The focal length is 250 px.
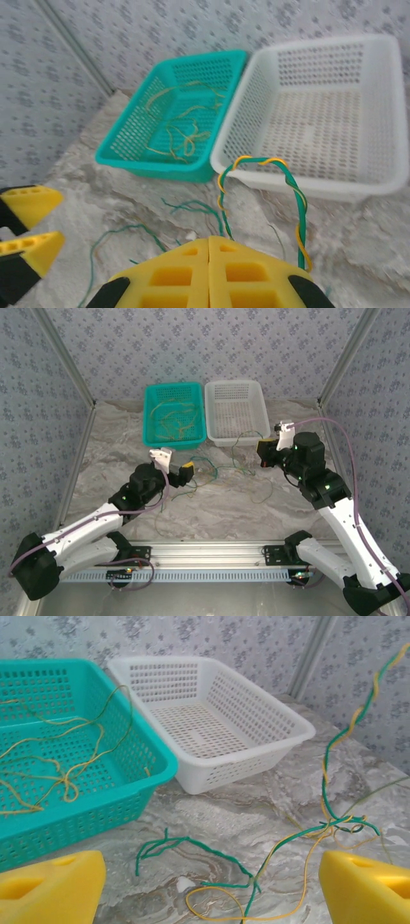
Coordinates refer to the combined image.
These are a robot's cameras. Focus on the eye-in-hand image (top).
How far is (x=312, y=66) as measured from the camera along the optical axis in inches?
21.31

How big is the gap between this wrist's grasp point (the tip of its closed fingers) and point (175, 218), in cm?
40.6

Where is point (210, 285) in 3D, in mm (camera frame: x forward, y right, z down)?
(61, 1, 32)

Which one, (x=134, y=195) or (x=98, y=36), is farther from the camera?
(x=98, y=36)

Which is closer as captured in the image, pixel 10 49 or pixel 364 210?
pixel 364 210

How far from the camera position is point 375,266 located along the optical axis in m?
0.333

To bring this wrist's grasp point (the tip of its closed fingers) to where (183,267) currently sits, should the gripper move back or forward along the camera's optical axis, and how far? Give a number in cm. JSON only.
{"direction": "back", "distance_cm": 2.2}

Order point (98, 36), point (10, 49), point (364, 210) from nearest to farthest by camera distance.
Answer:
1. point (364, 210)
2. point (10, 49)
3. point (98, 36)

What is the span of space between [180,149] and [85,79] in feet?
1.689

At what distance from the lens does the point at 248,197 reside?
46.1cm

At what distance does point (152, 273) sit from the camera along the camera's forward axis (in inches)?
2.66

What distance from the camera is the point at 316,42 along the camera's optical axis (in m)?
0.511

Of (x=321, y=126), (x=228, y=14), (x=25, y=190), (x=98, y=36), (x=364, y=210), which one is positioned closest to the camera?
(x=25, y=190)

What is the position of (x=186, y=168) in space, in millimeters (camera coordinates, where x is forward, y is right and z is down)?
(415, -33, 23)

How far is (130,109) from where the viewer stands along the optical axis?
596 millimetres

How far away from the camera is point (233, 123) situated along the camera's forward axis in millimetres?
460

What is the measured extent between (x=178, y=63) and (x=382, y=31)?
0.454 meters

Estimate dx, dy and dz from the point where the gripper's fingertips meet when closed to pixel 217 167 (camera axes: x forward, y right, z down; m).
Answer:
(0.302, 0.016, -0.015)

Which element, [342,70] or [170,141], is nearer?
[342,70]

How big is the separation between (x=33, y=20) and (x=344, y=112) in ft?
2.794

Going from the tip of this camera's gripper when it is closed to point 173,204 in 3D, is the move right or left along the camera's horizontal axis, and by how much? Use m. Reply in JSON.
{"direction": "left", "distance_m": 0.067}

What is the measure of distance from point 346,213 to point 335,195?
43 mm

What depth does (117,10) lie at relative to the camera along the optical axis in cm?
65.5

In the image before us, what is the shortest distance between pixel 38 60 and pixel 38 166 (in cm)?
31.5

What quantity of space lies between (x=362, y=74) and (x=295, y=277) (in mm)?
570

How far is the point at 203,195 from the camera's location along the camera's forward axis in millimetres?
497

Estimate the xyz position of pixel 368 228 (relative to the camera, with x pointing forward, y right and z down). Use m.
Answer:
(0.364, 0.239, 0.109)
